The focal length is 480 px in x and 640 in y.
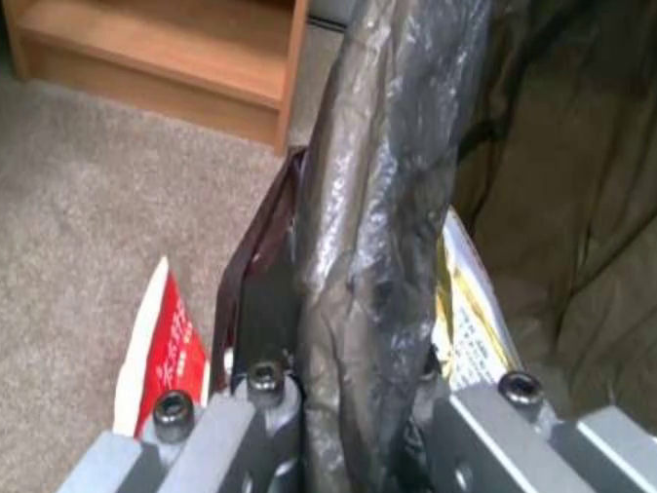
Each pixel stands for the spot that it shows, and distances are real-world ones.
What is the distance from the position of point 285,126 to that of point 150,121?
19.3cm

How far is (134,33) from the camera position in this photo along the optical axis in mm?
652

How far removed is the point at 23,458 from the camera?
403mm

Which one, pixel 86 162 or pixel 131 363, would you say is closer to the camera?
pixel 131 363

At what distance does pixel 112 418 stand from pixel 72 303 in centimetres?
11.5

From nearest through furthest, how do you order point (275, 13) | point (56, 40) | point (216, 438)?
point (216, 438), point (56, 40), point (275, 13)

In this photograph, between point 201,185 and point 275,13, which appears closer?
point 201,185

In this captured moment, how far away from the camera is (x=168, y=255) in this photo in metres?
0.552

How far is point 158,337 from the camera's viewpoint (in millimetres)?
430

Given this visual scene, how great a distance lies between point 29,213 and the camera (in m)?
0.531

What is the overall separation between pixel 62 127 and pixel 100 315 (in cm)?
24.5

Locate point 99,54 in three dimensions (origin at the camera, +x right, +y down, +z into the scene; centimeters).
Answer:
(-30.9, -19.6, 62.1)

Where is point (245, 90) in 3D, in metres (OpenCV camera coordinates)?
(-0.113, -0.158, 0.641)

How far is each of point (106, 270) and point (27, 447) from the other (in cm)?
16.5

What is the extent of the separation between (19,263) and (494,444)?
1.817 feet

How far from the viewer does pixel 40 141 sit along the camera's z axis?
1.937ft

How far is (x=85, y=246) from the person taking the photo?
0.530 meters

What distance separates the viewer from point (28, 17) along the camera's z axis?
0.615 meters

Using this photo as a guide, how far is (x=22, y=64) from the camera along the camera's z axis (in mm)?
635

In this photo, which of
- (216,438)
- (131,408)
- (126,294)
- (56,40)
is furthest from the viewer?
(56,40)

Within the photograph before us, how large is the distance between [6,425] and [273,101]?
1.369 feet

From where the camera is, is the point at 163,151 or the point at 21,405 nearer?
the point at 21,405

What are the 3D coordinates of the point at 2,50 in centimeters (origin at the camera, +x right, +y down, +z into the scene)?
(-48.5, -22.0, 66.4)
